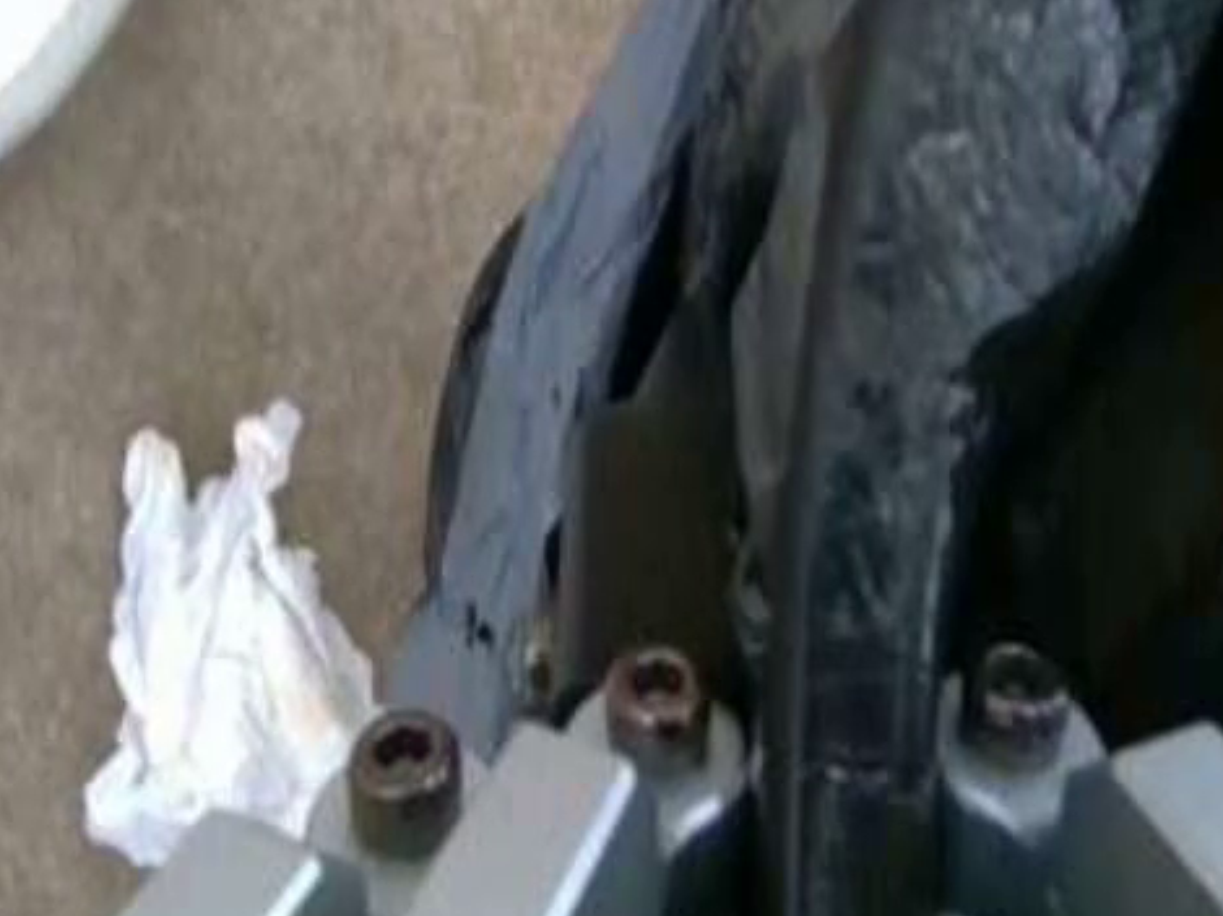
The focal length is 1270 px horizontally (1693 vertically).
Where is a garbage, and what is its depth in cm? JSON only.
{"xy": [243, 677], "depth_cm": 32.9}
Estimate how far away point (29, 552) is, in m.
0.317
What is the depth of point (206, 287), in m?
0.355
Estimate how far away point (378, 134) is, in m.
0.398
